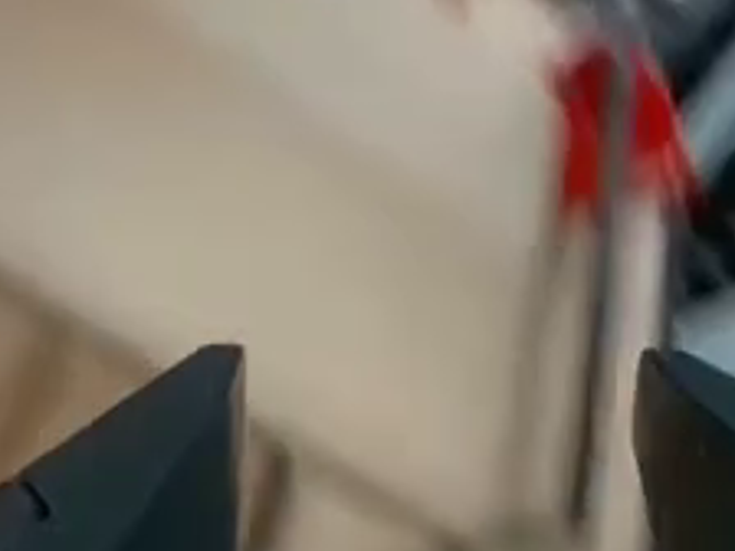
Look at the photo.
Question: From the camera's point of view, which is nearer: point (444,70) or point (319,221)?
Answer: Point (319,221)

Question: Checking: how far is point (667,21) from my camera right now in cm? Don't use digits.
Answer: Seventy-nine centimetres

Question: Taking depth into account, what's the distance between point (667,21) and point (231,326) in cm? Don't use digits.
Answer: Sixty-one centimetres

Question: I'm trying to figure out if point (326,464) or point (444,191) is closer to the camera. Which?
Answer: Point (326,464)

